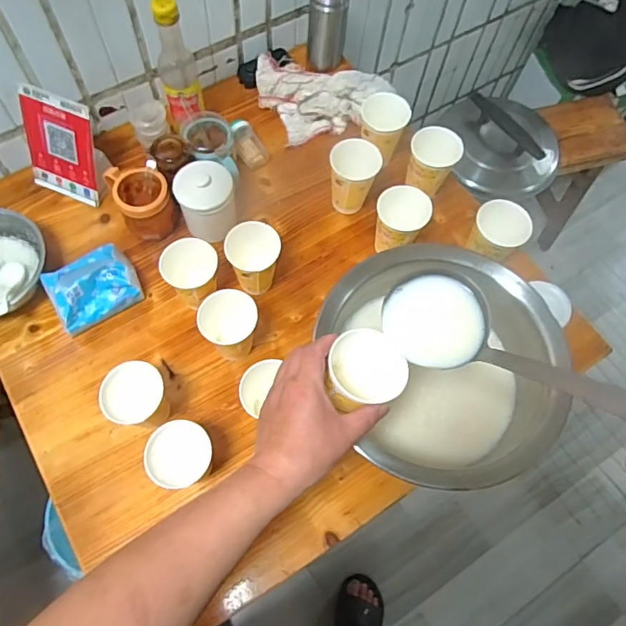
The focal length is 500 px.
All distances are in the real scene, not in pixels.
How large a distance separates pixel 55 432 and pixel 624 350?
1.529 m

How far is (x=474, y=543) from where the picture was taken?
1.293m

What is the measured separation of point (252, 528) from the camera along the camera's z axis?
389mm

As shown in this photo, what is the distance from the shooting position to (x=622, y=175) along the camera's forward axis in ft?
5.680

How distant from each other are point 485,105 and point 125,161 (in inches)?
34.75

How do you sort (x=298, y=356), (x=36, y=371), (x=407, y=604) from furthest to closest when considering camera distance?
(x=407, y=604), (x=36, y=371), (x=298, y=356)

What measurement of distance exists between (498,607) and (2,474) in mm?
1240

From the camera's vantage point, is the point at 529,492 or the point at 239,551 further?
the point at 529,492

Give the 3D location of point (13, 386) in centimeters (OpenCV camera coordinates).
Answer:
(-43.9, 10.8, 70.6)

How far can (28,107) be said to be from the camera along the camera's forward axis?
0.730 m

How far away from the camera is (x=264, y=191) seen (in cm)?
86.3

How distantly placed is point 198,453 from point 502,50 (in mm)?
1402

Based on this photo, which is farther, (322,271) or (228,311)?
(322,271)

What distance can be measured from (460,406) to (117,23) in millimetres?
756

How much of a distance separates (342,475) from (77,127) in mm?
635

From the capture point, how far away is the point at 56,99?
0.723 meters

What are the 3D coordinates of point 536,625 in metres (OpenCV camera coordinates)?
(0.539, 0.758, 1.231)

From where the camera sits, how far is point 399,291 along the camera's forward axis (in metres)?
0.479

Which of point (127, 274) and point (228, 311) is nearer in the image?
point (228, 311)

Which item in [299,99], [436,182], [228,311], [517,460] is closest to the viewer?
[517,460]

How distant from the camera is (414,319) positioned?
0.480m

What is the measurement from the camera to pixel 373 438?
2.146ft

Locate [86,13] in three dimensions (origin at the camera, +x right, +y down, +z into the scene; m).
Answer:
(-0.334, -0.439, 0.728)
